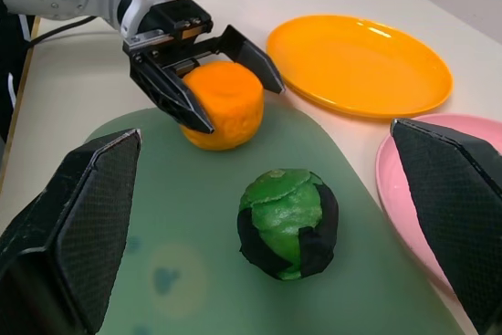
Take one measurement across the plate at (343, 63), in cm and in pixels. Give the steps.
Physical size ~ 19.9 cm
Edges: (267, 47), (451, 86)
Apparent size = sqrt((451 - 267)**2 + (86 - 47)**2) = 188 px
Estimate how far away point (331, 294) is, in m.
0.213
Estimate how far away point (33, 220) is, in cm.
6.0
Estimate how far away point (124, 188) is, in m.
0.086
